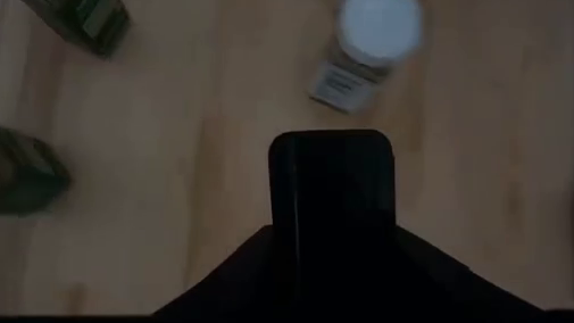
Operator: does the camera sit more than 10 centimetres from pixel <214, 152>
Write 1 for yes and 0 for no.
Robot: 1
